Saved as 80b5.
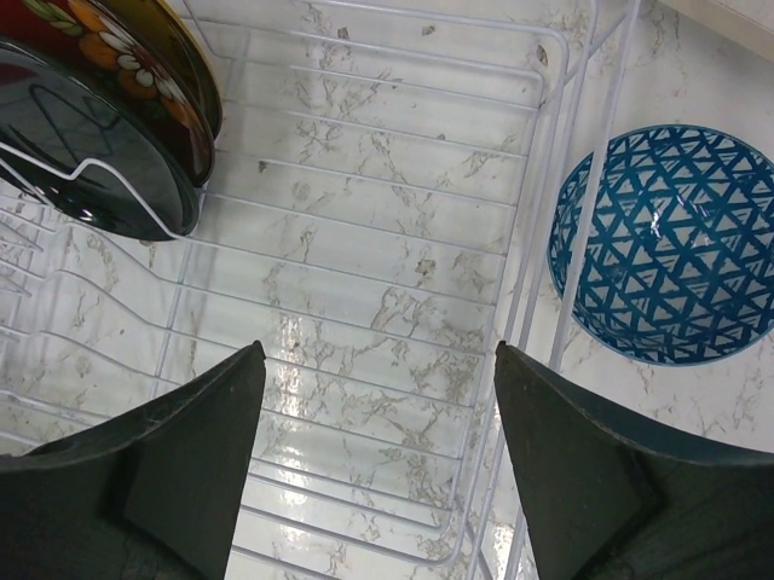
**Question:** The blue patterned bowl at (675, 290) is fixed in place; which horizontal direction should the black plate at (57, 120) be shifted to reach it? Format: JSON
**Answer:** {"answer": "right"}

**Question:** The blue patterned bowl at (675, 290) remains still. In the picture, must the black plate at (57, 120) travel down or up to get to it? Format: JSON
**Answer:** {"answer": "down"}

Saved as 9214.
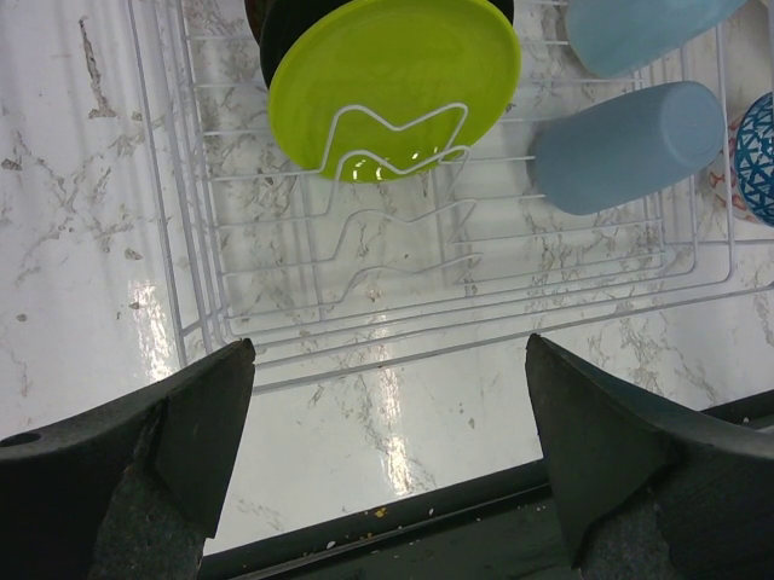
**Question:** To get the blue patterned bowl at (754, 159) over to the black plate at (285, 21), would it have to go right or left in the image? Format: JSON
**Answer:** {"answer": "left"}

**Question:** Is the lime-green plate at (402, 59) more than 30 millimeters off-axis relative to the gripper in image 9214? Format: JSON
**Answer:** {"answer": false}

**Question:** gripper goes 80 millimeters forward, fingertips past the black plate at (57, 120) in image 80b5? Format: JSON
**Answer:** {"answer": false}

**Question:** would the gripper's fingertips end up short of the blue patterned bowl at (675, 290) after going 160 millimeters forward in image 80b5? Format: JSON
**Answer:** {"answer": false}

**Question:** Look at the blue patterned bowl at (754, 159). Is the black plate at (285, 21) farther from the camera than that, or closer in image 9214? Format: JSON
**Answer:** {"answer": "closer"}

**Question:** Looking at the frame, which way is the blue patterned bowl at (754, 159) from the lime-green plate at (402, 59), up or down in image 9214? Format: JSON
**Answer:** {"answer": "down"}

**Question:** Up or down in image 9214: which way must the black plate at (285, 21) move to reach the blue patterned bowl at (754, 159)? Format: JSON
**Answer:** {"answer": "down"}

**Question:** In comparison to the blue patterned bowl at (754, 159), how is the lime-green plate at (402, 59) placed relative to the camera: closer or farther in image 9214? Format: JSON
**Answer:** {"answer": "closer"}

